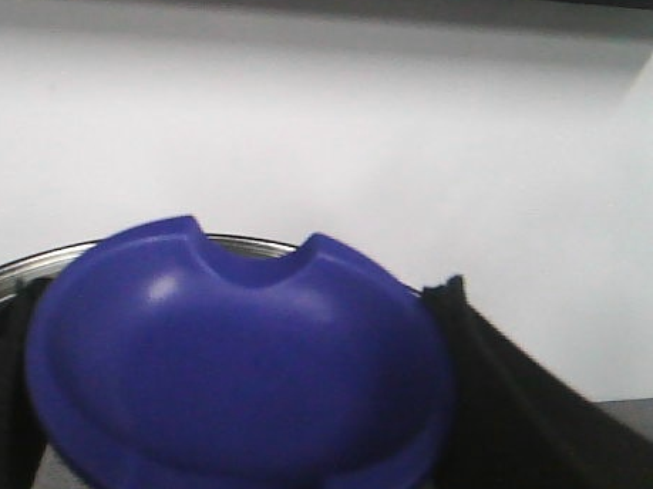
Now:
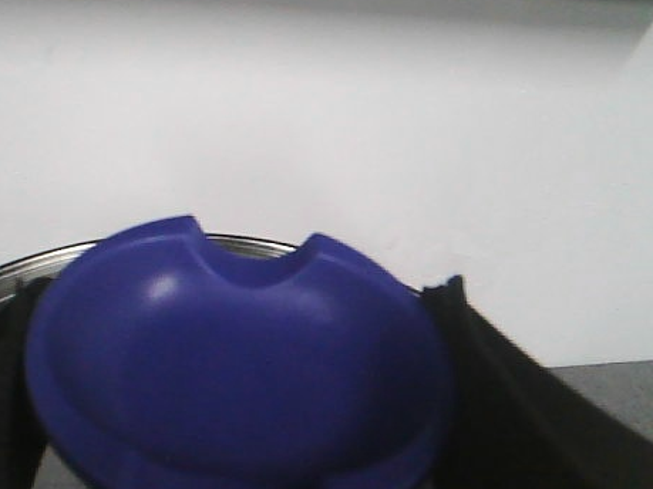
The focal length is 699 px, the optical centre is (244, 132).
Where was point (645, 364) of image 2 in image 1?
[647, 401]
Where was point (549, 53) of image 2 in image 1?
[547, 90]
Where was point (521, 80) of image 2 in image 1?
[519, 116]
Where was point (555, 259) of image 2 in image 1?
[556, 294]
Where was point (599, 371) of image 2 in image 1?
[602, 408]
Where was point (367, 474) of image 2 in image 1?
on the gripper
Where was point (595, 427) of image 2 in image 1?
on the gripper
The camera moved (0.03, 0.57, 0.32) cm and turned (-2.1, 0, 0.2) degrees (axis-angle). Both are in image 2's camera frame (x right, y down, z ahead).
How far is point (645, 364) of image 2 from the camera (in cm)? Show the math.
Same point in image 1: (647, 401)
Lens distortion: small
Corrected for the turn = (647, 401) rotated by (2.1, 0, -0.2) degrees = (643, 371)
Disparity in y = 371 − 364 = 7 px, too small to triangulate
Depth ≈ 53.1 cm
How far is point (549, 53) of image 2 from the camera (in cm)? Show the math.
Same point in image 1: (547, 90)
Lens distortion: small
Corrected for the turn = (547, 90) rotated by (2.1, 0, -0.2) degrees = (548, 63)
Disparity in y = 63 − 53 = 10 px
Pixels from centre = 63 − 132 = -69 px
Depth = (focal length × move down − pixels from centre × move ahead) / disparity = (699 × 0.57 − (-69) × 0.32) / 10 = (398.43 − (-22.08)) / 10 = 420.51 / 10 = 42.1 cm
